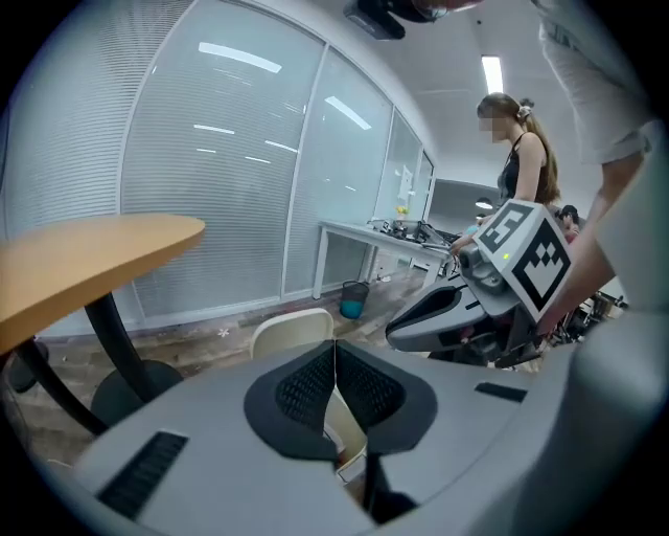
(1) Pixel <310, 227> or pixel <291, 162>, which one's closer?
Solution: pixel <291, 162>
(2) From where this photo was taken, how far away is pixel <381, 220>? Measure in m. Number only.
Solution: 1.2
(3) What's the depth to pixel <324, 275>? Measure in m. Number only.
Solution: 1.6
(4) What's the as-the-crow-flies distance from pixel <244, 173> to pixel <310, 227>? Measure in m. Number only.
Solution: 0.6
(5) How much distance separates the camera from pixel <286, 302>? Measure in m. Number only.
Solution: 1.4
(6) Estimate the camera's range to pixel <244, 173>. Measure in m. Number only.
Solution: 0.8
